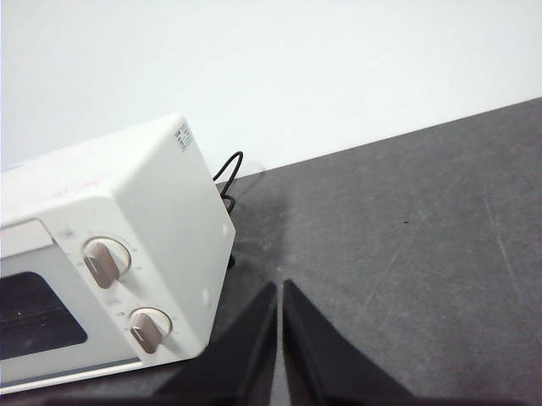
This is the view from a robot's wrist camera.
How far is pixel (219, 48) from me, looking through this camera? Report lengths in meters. The camera is 0.66 meters from pixel (219, 48).
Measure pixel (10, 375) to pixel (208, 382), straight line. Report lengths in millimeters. approx 423 millimeters
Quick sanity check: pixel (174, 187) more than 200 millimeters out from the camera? yes
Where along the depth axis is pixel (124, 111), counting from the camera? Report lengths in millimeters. Around 727 millimeters.
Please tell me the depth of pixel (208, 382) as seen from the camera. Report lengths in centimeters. Its depth is about 7 centimeters.
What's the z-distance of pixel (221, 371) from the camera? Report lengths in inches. Roughly 3 inches from the viewpoint.
